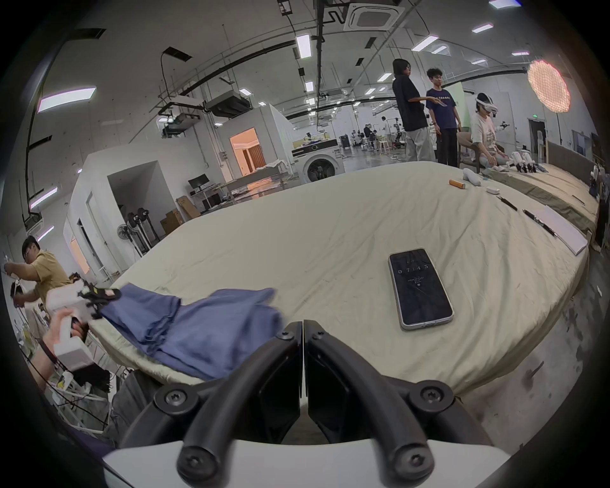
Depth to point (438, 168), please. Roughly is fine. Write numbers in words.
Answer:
Seventy-three centimetres.
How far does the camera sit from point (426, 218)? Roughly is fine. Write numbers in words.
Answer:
Thirty-seven centimetres.
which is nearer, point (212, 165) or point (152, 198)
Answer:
Point (152, 198).
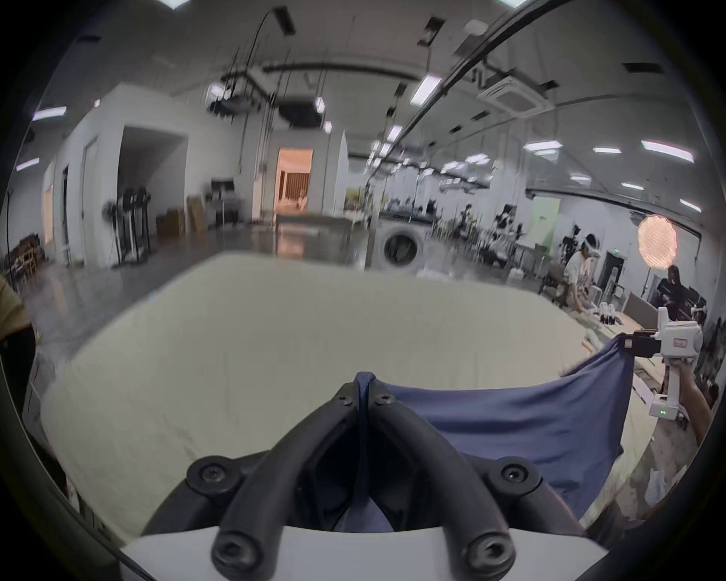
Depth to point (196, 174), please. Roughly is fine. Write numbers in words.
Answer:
Three hundred sixty-nine centimetres.
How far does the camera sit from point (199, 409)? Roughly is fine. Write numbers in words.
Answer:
Twenty-six centimetres.
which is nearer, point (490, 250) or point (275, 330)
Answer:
Point (275, 330).
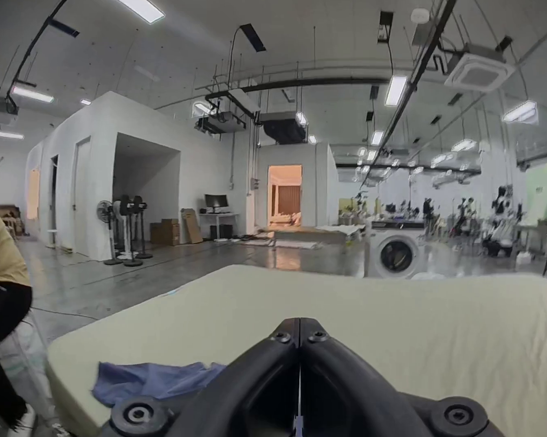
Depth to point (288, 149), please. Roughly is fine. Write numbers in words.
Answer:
Seven hundred forty-one centimetres.
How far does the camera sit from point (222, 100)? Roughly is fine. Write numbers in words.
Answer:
Six hundred twenty-two centimetres.
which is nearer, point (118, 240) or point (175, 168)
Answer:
Point (118, 240).
